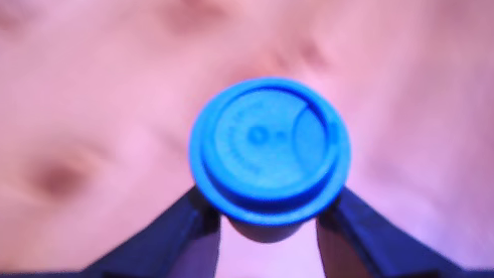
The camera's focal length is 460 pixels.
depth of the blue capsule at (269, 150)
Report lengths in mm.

Roughly 95 millimetres from the viewpoint.

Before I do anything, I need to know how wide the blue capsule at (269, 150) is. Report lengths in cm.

Just about 3.5 centimetres.

